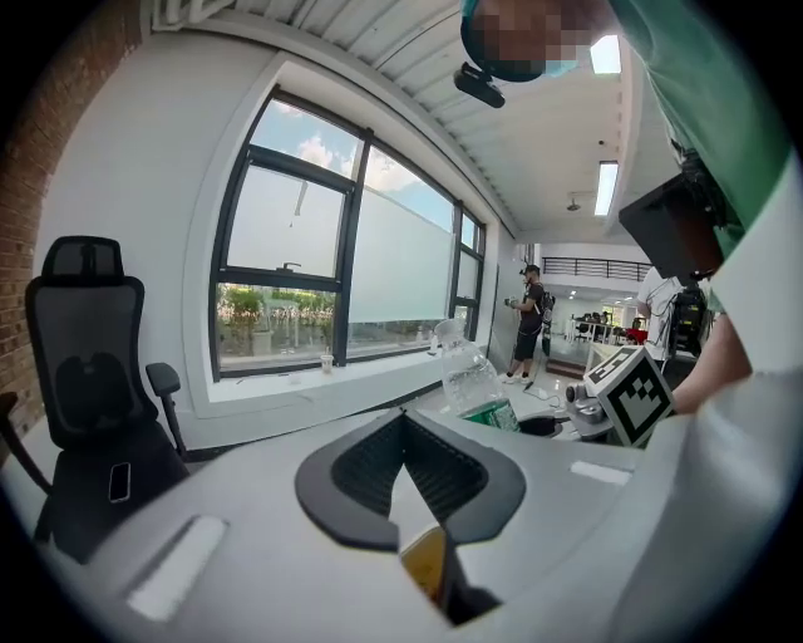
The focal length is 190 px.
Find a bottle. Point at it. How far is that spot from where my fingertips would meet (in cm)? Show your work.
Where the fingertips would meet: at (411, 405), depth ≈ 11.0 cm
Bottle: at (472, 378), depth ≈ 18.5 cm
Forward = object depth - fingertip depth = 18.5 - 11.0 = 7.5 cm
Right of the fingertips ≈ 6.9 cm
Down from the fingertips ≈ 0.9 cm
Total distance = √(forward² + right² + down²) = √(7.5² + 6.9² + 0.9²) = 10.2 cm
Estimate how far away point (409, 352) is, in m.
2.155
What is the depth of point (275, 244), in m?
1.096
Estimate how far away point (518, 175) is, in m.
1.932
